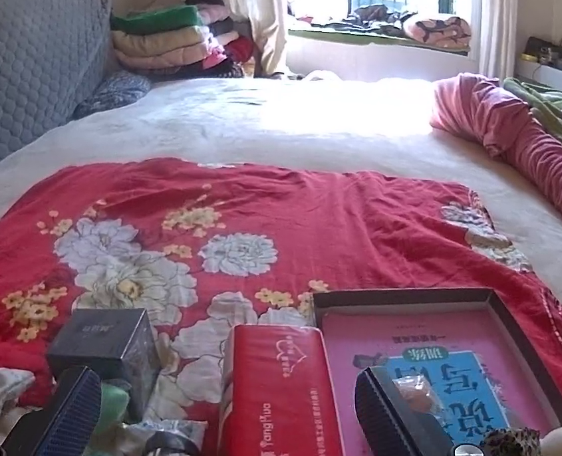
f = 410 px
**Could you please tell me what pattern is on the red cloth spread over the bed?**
White and yellow flowers

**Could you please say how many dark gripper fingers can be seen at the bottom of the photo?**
There are two dark gripper fingers.

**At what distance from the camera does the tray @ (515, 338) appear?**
15.0 in

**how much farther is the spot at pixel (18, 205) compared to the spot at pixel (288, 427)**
16.4 in

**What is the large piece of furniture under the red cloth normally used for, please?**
Sleeping or resting

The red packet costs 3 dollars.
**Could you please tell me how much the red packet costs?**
3 dollars

